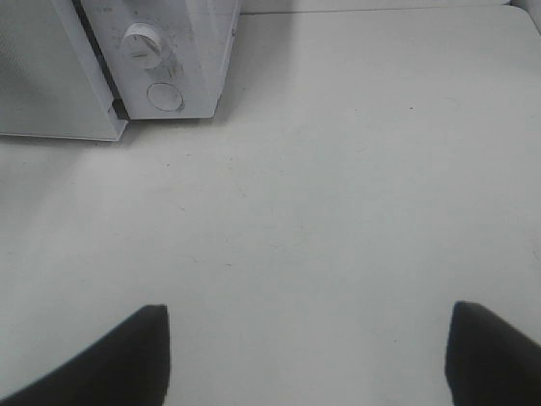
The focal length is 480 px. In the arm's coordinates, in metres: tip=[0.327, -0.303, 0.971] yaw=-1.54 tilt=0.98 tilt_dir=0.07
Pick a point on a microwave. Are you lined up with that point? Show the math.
Microwave: pixel (183, 42)
Where the gripper would land if lowered vertically: below the image
Offset right in the image ≈ -0.118 m
Offset up in the image ≈ 0.347 m
Image right, in the arm's axes = (cos(yaw), sin(yaw)) = (cos(-1.54), sin(-1.54)) = (0.031, -1.000)
Image up, in the arm's axes = (-sin(yaw), cos(yaw)) = (1.000, 0.031)
Move = offset right × image right + offset up × image up = -0.118 × (0.031, -1.000) + 0.347 × (1.000, 0.031) = (0.343, 0.129) m
Target = tip + move = (0.327, -0.303) + (0.343, 0.129) = (0.670, -0.174) m
Length of the move = √(0.343² + 0.129²) = 0.366 m
Lined up (within 0.02 m)? 0.366 ≥ 0.02, so no
